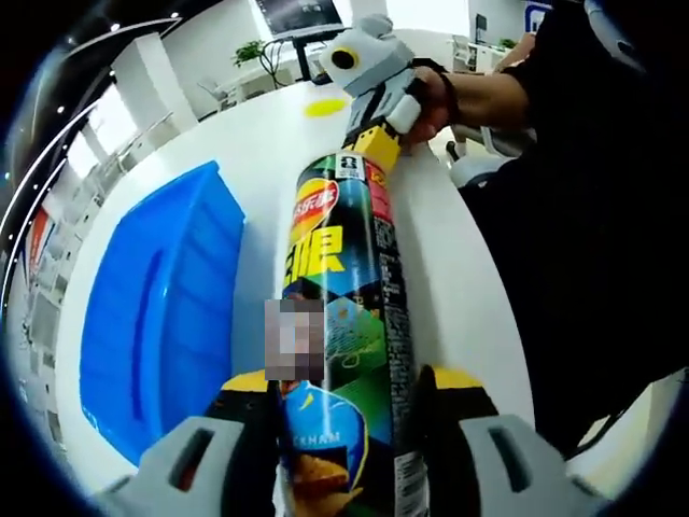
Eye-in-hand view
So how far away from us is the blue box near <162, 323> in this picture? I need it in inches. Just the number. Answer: 3.1
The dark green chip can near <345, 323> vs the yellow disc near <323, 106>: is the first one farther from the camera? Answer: nope
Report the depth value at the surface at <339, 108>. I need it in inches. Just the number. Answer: 13.3
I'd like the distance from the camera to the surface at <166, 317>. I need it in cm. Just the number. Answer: 8.3
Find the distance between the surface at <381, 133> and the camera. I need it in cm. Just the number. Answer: 14.7
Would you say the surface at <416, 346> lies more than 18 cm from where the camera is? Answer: nope
